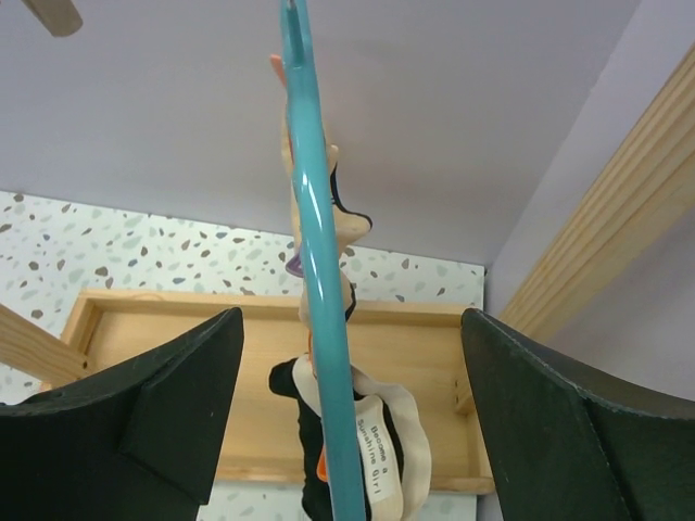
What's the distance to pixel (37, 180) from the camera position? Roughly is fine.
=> 721 mm.
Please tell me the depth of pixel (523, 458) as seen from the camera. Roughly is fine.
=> 93 mm.
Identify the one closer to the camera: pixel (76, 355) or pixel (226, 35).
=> Pixel (226, 35).
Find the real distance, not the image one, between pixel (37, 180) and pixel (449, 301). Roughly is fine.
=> 720 mm.
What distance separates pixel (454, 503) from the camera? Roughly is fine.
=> 526 mm.
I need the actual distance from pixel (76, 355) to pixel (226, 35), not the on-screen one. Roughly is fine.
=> 443 mm.
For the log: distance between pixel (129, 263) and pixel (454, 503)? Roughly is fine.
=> 599 mm.
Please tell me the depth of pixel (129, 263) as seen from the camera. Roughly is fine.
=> 692 mm.
